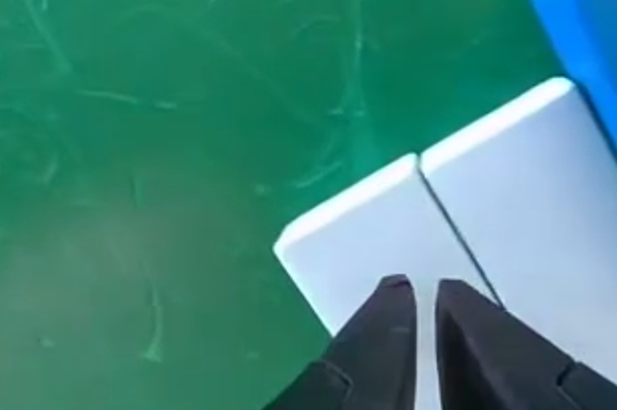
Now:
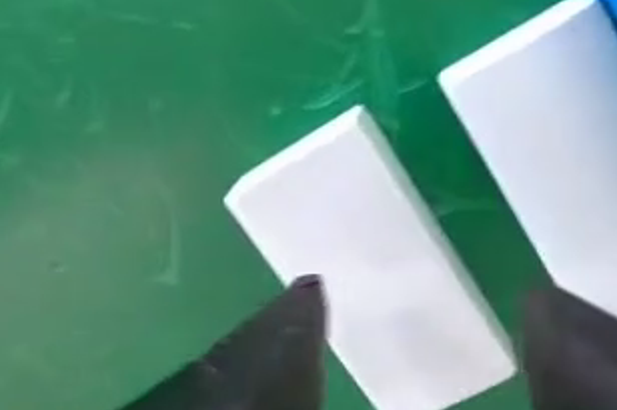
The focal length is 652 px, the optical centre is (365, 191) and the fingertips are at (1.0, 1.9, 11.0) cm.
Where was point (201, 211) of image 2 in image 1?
[186, 287]
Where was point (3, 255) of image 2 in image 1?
out of view
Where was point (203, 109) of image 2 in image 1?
[189, 186]
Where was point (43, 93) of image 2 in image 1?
[30, 167]
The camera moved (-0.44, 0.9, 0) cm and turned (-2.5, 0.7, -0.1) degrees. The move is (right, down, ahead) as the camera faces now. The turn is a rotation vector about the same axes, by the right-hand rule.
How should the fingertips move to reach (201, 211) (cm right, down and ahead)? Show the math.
Same point in image 1: (186, 287)
Lens distortion: small
Corrected for the turn = (186, 287) rotated by (2.5, -0.7, 0.1) degrees = (178, 258)
Parallax in y = 258 − 211 = 47 px
Pixels from centre = 258 − 191 = 67 px
Depth = (focal length × move down − pixels from centre × move ahead) ÷ parallax = (652 × 0.9 − 67 × 0) ÷ 47 = (586.8 − 0) ÷ 47 = 586.8 ÷ 47 = 12.5 cm
Right of the camera = (x − centre x) × depth ÷ focal length = (201 − 365) × 12.5 ÷ 652 = -3.1 cm
Down from the camera = (y − centre y) × depth ÷ focal length = (211 − 191) × 12.5 ÷ 652 = 0.4 cm
Offset = (right, down, depth) − fingertips = (-3.1, 0.4, 12.5) − (1.0, 1.9, 11.0) = (-4.1, -1.5, 1.5) cm
Between the fingers? no
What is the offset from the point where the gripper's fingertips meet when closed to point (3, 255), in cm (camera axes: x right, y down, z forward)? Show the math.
Same point in image 1: out of view, so can't triangulate
Depth by eye ≈ 13.3 cm
Right of the camera = (x − centre x) × depth ÷ focal length = (3 − 365) × 13.3 ÷ 652 = -7.4 cm
Down from the camera = (y − centre y) × depth ÷ focal length = (255 − 191) × 13.3 ÷ 652 = 1.3 cm
Offset = (right, down, depth) − fingertips = (-7.4, 1.3, 13.3) − (1.0, 1.9, 11.0) = (-8.4, -0.6, 2.3) cm
Between the fingers? no
